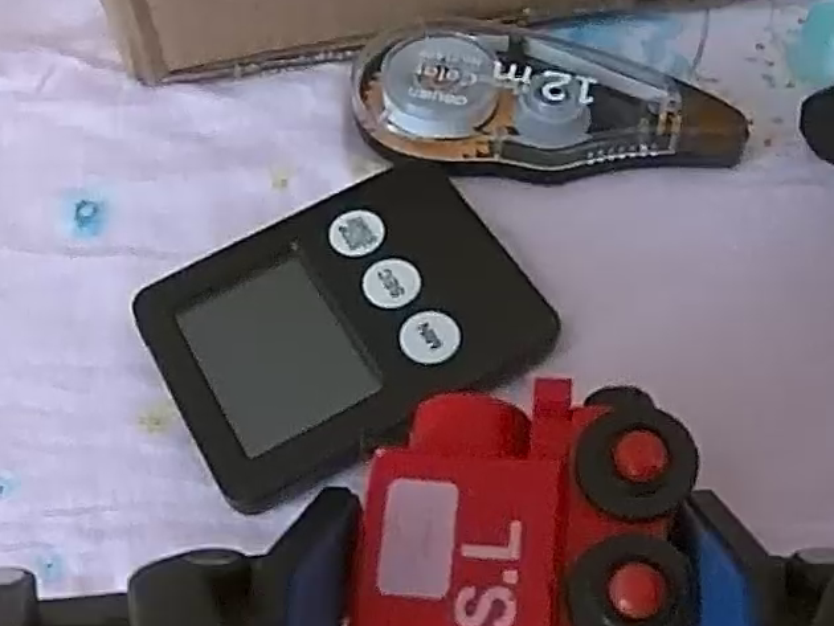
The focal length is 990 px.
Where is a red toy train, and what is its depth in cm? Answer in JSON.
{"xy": [518, 568], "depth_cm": 12.9}
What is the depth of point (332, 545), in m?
0.122
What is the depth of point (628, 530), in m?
0.134
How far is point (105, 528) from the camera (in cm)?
16.1
